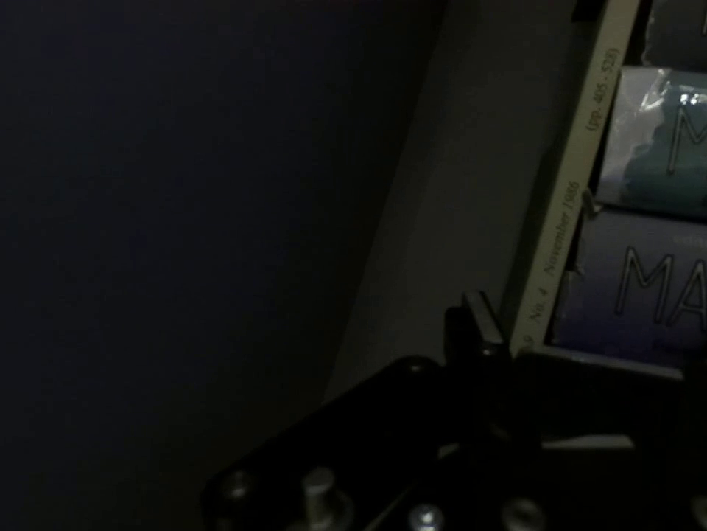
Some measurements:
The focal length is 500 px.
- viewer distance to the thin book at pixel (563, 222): 5.6 inches.
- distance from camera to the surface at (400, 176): 12.7 inches.
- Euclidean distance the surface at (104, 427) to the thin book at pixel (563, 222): 5.4 inches.
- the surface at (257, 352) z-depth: 8.2 inches.
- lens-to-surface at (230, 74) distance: 5.5 inches.
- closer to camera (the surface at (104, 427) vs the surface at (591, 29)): The surface at (104, 427).
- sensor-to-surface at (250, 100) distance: 6.0 inches.
